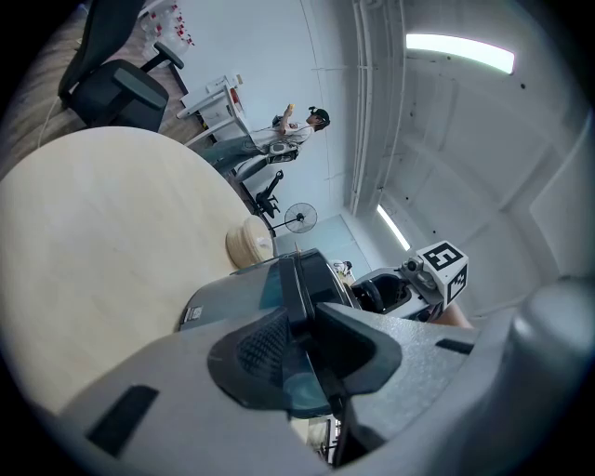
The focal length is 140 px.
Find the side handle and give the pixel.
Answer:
[295, 280]

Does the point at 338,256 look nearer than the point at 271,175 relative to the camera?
No

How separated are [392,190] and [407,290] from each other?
418.3 cm

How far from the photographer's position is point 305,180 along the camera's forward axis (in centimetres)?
342.5

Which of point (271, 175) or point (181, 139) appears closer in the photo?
point (181, 139)

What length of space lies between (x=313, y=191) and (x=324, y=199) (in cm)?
56.6

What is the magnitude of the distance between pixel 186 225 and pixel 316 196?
3.987 meters

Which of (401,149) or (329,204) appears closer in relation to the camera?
(401,149)

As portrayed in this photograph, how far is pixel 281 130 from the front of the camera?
130.9 centimetres

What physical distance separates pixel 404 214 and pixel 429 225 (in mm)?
648

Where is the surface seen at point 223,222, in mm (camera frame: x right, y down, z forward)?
(-226, -41, 391)

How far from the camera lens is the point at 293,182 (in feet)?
11.059

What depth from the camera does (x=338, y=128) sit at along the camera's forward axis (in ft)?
8.297

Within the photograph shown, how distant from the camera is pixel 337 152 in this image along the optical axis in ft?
9.863

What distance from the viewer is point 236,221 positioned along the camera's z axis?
48.8 centimetres

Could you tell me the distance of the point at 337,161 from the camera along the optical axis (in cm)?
321.9

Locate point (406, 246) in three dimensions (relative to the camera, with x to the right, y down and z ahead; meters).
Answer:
(2.209, 0.217, 2.458)

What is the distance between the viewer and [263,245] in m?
0.455
